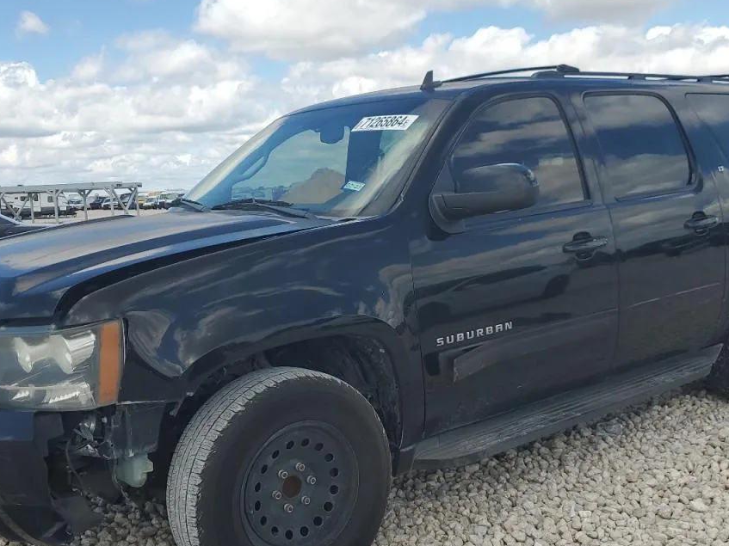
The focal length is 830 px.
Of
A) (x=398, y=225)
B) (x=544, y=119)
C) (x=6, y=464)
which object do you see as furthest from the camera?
(x=544, y=119)

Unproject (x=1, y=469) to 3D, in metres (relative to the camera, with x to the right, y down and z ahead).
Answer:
(-1.17, 0.63, 2.65)

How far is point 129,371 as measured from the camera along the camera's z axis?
2.68m

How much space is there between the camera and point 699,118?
15.9 feet

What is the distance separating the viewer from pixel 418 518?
3.74 metres

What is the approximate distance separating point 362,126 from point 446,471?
5.97ft

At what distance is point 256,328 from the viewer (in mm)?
2886

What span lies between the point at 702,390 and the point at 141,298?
4022mm

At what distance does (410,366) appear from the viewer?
10.8 feet

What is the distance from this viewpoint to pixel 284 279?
2.98m

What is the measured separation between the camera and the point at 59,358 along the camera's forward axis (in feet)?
8.71

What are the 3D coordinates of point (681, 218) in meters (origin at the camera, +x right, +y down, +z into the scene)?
(1.68, -0.29, 4.40)

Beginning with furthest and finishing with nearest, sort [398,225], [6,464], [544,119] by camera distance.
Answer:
[544,119], [398,225], [6,464]

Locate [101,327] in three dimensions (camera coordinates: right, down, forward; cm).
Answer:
(-84, 17, 266)

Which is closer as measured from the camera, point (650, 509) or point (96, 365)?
point (96, 365)

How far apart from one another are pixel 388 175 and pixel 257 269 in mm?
845

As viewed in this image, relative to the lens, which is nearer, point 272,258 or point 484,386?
point 272,258

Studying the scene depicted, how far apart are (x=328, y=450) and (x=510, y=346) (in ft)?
3.34

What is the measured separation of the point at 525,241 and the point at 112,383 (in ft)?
6.19

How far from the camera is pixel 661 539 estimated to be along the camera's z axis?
11.3 feet

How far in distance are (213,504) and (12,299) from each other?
95 centimetres

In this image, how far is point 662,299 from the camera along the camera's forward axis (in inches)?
169
